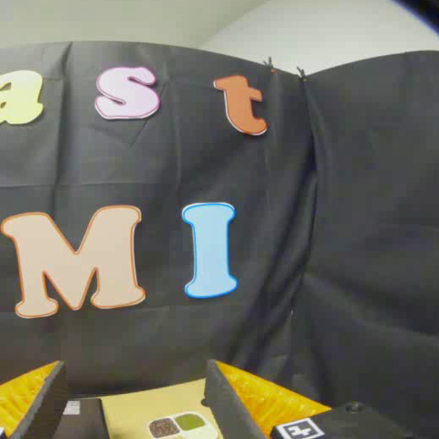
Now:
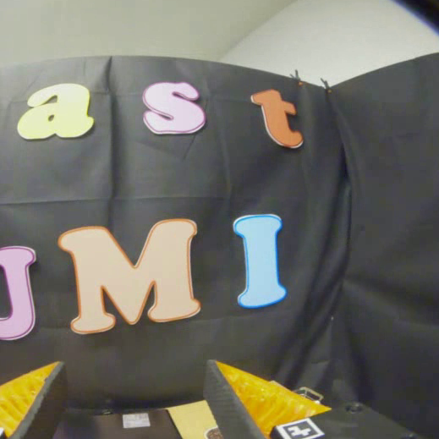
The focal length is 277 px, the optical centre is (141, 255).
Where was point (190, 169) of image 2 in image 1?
[139, 155]
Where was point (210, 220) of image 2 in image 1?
[156, 207]
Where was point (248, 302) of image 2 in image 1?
[196, 292]
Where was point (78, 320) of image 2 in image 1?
[22, 304]
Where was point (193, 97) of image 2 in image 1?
[149, 82]
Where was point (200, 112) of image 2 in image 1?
[155, 97]
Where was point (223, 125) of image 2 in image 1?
[179, 110]
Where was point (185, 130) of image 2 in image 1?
[137, 115]
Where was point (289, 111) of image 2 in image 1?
[255, 97]
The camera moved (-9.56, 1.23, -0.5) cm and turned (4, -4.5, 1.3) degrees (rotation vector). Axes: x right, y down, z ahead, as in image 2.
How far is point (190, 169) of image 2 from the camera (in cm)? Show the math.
Same point in image 1: (139, 155)
Lens distortion: too large to triangulate
Estimated depth ≈ 73.9 cm
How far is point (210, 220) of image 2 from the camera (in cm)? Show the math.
Same point in image 1: (156, 207)
Lens distortion: too large to triangulate
Estimated depth ≈ 74.7 cm
